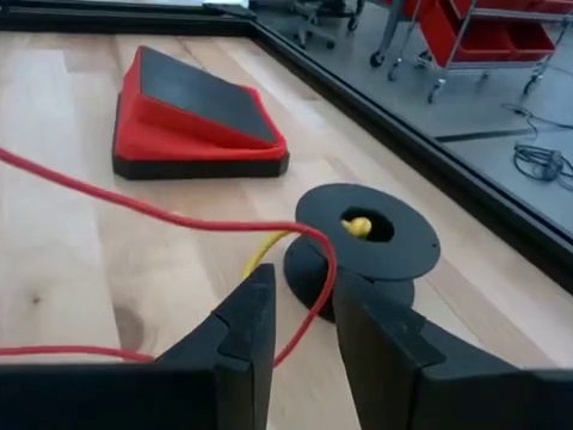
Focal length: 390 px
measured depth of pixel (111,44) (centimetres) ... 42
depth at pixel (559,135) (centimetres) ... 260
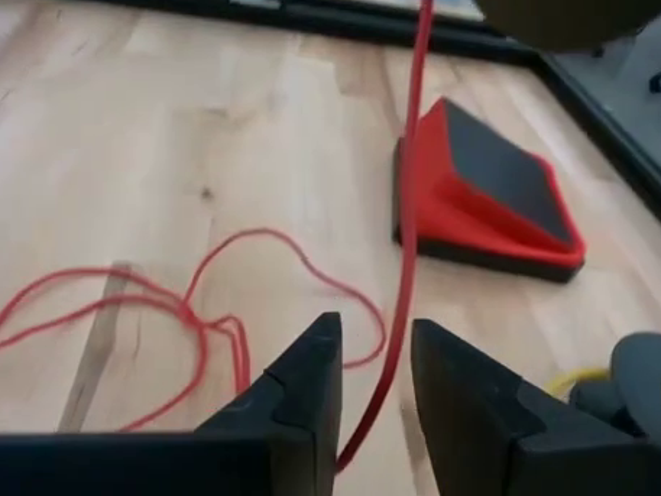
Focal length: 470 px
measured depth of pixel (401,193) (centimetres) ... 28
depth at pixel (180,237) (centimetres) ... 25
